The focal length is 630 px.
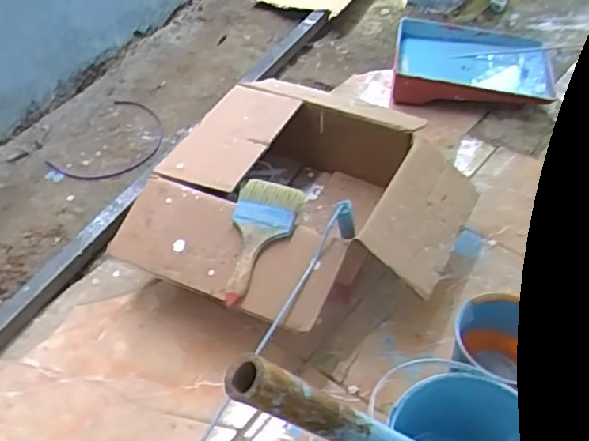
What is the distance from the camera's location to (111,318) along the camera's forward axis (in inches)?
39.68

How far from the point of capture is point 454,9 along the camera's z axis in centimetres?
165.9

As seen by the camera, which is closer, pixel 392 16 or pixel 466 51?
pixel 466 51

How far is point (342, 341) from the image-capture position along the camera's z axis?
3.242ft

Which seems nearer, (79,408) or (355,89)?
(79,408)

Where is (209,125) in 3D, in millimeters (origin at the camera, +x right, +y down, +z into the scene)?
(-154, -172, 1136)

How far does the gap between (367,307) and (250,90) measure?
0.47 m

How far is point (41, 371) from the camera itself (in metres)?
0.94

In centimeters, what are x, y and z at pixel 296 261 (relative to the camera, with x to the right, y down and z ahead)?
(0.3, 5.9, 89.9)

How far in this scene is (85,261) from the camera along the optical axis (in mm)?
1065

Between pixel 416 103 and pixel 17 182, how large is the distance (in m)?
0.86

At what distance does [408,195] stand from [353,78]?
1.878ft

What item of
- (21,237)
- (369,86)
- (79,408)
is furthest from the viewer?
(369,86)

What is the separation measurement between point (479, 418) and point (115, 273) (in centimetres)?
62.2

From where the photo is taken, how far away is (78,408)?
89.8 cm

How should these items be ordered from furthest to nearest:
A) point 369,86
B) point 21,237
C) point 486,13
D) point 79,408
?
point 486,13 > point 369,86 > point 21,237 > point 79,408

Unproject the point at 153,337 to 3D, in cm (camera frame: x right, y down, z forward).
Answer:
(-22.3, 18.5, 99.1)

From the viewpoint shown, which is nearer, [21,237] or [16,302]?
[16,302]

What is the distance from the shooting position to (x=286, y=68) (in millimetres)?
1512

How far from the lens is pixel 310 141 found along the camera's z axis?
3.841 feet

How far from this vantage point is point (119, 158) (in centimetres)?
131.8

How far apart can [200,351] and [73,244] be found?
313 millimetres

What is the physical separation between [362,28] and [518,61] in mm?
439
